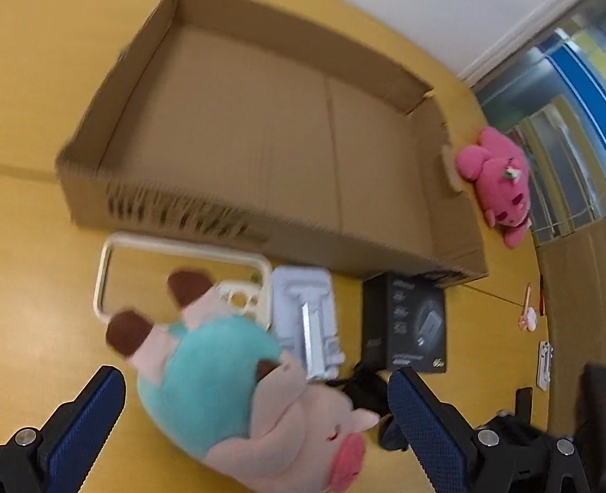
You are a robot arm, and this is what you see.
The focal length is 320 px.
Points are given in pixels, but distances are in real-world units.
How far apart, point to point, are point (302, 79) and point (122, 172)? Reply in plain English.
approx 28.7 centimeters
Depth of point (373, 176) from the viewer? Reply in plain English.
It's about 40.4 centimeters away.
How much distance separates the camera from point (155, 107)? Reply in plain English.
Depth: 27.9 centimeters.
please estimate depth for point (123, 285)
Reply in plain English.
I'd say 21.8 centimeters.
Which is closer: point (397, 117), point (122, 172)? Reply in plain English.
point (122, 172)
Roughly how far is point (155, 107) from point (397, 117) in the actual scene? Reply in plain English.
Straight line: 38.8 centimeters.
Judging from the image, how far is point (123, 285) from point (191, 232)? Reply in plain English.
They're about 6.9 centimeters apart.
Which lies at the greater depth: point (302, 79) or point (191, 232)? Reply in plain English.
Point (302, 79) is further.
